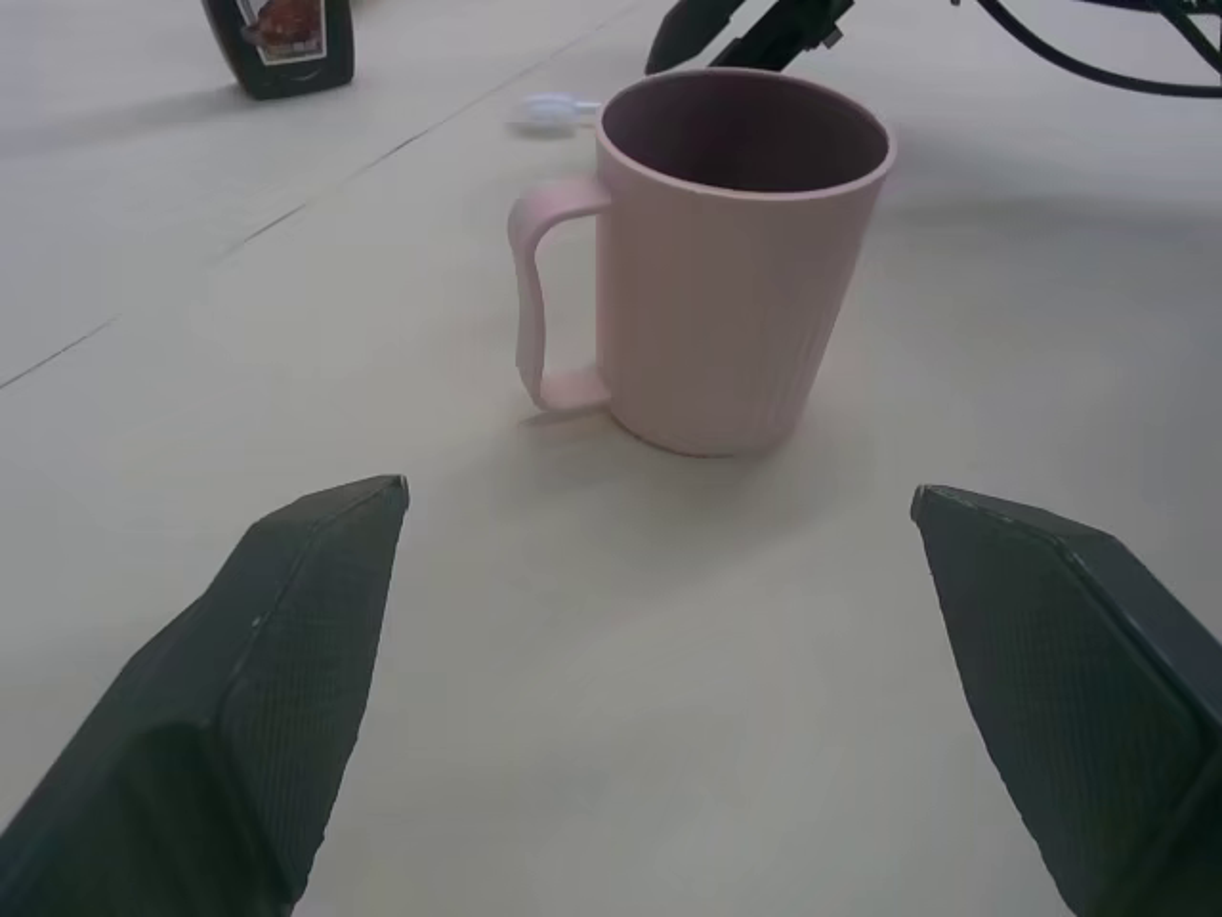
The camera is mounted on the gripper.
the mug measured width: 0.09 m
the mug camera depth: 0.23 m
